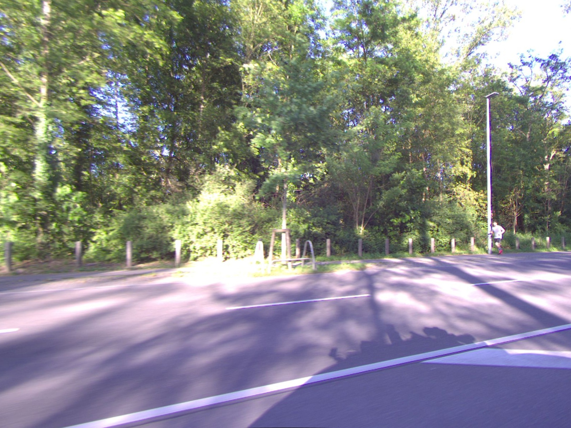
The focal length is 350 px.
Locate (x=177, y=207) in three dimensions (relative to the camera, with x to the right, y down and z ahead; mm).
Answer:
(-4406, -258, 14480)

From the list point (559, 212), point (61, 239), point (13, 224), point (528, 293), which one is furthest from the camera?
point (559, 212)

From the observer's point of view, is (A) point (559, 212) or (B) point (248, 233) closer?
(B) point (248, 233)

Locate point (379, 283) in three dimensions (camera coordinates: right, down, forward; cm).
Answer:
(226, 161, 841)

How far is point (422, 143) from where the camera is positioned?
24.8 metres

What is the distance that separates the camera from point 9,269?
10.7 m

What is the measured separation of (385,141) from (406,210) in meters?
4.00

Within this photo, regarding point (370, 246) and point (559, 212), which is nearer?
point (370, 246)

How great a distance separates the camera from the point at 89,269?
11.3 meters

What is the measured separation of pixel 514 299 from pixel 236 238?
10262 mm

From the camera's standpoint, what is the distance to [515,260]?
13635 millimetres

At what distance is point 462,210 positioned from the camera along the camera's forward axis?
20561 millimetres

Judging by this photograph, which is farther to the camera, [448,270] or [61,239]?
[61,239]

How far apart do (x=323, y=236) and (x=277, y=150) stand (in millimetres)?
5372

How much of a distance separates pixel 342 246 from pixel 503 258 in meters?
6.85

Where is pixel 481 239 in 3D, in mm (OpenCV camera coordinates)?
(12524, 1533, 22256)

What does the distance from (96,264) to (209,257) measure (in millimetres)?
3900

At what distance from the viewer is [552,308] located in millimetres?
6099

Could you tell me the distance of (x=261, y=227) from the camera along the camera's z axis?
53.6 ft

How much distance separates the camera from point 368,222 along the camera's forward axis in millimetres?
20676

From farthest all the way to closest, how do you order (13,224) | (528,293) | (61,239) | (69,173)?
(69,173), (61,239), (13,224), (528,293)

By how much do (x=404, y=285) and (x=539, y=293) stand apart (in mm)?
2770

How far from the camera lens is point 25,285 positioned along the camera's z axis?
779cm
